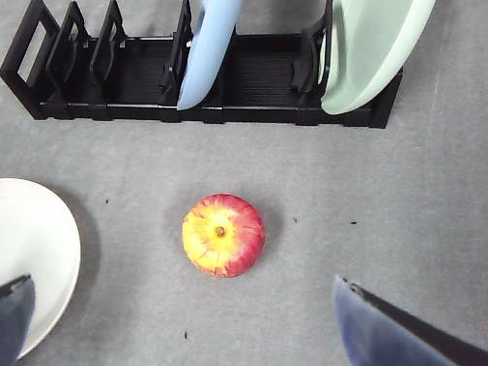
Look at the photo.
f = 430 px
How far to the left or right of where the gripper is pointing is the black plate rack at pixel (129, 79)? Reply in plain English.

The lateral offset of the black plate rack at pixel (129, 79) from the gripper fingertips is 7.6 cm to the left.

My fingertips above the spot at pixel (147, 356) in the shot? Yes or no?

Yes.

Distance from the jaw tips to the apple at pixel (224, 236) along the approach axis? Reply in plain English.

Projected onto the approach axis, the distance from the fingertips to the apple at pixel (224, 236) comes to 21.1 cm.

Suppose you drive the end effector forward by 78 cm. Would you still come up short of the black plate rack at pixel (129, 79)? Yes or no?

no

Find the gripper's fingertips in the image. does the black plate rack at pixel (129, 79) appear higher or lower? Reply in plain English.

The black plate rack at pixel (129, 79) is higher in the image.

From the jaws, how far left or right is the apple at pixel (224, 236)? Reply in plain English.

The lateral move that lines the hand up with the apple at pixel (224, 236) is 2.6 cm to the right.

